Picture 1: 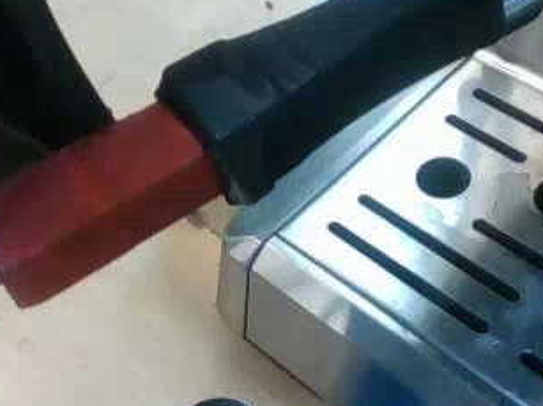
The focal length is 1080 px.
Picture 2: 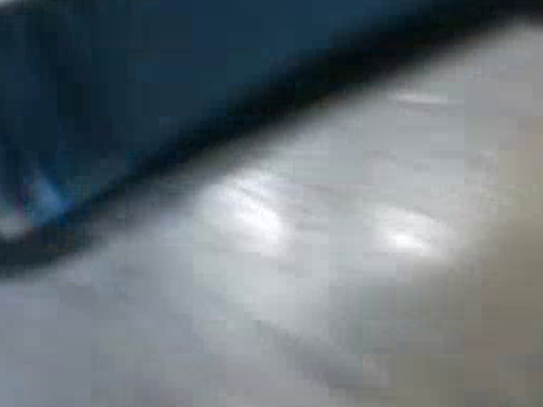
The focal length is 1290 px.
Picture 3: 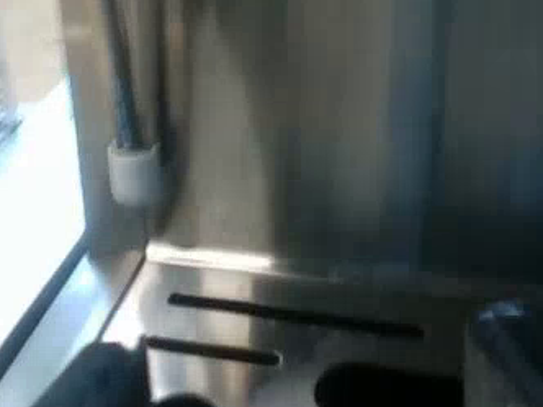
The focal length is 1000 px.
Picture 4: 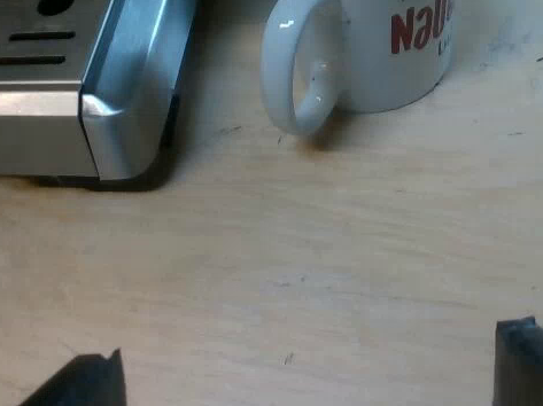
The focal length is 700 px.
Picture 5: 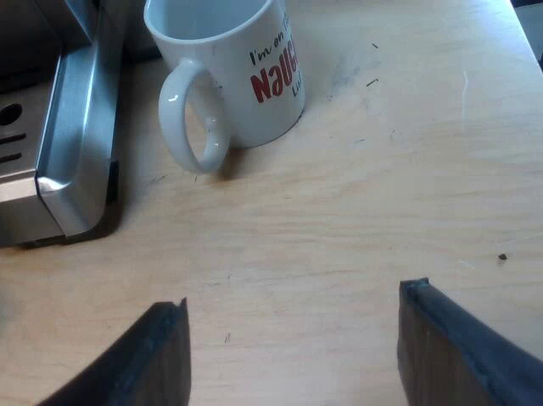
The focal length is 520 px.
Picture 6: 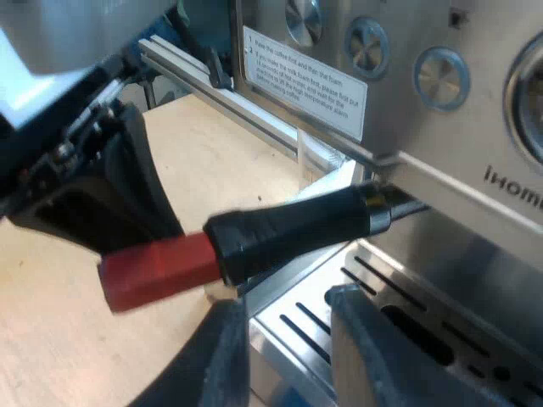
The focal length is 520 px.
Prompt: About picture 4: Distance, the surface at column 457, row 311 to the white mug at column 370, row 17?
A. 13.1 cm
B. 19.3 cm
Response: A

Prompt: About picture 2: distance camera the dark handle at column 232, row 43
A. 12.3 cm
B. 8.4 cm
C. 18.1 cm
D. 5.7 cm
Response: A

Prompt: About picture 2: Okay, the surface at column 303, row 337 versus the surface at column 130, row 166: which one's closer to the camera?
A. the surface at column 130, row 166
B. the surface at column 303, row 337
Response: A

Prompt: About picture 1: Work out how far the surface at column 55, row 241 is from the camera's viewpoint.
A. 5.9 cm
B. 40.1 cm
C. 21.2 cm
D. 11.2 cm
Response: C

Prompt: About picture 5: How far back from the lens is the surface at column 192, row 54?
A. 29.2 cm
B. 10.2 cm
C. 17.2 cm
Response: A

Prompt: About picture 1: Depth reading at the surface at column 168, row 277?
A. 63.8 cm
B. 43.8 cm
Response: B

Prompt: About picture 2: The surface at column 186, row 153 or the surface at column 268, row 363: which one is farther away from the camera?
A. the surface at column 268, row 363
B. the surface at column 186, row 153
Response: A

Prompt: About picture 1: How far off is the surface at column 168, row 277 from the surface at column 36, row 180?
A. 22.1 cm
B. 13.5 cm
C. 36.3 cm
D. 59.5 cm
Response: A

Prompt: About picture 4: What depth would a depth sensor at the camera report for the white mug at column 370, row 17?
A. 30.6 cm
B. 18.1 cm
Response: A

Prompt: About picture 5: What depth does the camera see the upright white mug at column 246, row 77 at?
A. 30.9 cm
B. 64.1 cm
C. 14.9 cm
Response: A

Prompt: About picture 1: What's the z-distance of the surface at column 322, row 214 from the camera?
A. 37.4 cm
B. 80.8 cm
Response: A

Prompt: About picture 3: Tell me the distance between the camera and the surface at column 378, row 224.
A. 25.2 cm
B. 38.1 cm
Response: A

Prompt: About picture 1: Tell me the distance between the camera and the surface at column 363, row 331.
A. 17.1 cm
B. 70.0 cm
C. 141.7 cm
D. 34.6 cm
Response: D

